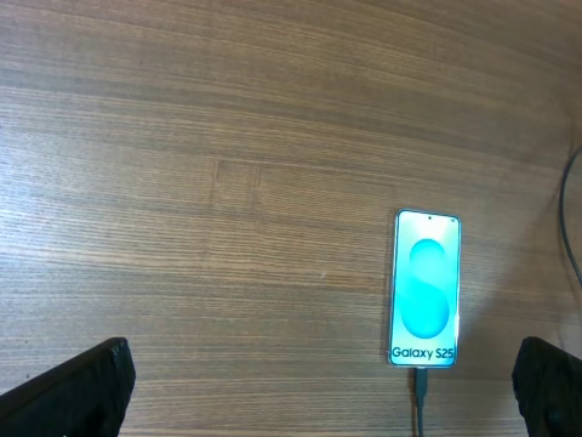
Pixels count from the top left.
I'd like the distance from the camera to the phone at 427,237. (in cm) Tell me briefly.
Along the camera's viewing axis, the phone at 427,237 is 38.3 centimeters out.
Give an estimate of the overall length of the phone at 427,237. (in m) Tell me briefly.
End to end, the phone at 427,237 spans about 0.145 meters.
